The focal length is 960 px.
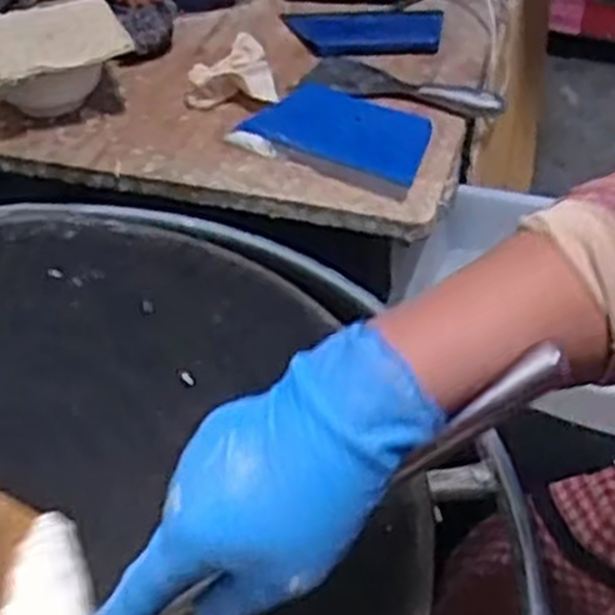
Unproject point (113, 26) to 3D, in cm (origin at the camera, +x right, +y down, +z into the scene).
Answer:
(-18.9, -27.3, 91.7)

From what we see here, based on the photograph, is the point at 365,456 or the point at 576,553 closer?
the point at 365,456

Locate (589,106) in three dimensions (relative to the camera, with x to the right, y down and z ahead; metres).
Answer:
(0.600, -0.427, 2.010)

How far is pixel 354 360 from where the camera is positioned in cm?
37.9

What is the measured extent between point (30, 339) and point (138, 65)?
0.437 metres

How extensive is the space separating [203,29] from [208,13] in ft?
0.085

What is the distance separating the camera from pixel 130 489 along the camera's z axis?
22.79 inches

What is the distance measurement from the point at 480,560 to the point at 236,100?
1.699 ft

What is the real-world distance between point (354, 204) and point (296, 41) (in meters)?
0.294

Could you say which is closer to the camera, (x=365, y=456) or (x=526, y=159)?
(x=365, y=456)

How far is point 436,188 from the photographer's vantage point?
0.848 meters

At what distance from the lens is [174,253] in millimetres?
744

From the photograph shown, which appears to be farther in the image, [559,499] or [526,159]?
[526,159]

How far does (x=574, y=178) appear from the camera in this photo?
6.561 feet

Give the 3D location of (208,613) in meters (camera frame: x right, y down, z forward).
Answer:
(-0.042, 0.127, 0.408)

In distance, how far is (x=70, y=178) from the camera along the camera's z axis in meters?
0.882

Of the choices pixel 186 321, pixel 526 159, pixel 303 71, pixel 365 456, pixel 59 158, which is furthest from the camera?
pixel 526 159

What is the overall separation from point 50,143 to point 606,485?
1.937 feet

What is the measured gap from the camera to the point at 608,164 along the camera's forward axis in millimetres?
2057

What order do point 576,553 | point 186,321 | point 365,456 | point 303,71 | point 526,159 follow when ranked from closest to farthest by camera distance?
point 365,456 → point 576,553 → point 186,321 → point 303,71 → point 526,159

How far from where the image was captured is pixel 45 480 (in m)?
0.577

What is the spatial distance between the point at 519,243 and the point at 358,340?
89mm

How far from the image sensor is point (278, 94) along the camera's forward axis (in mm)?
934
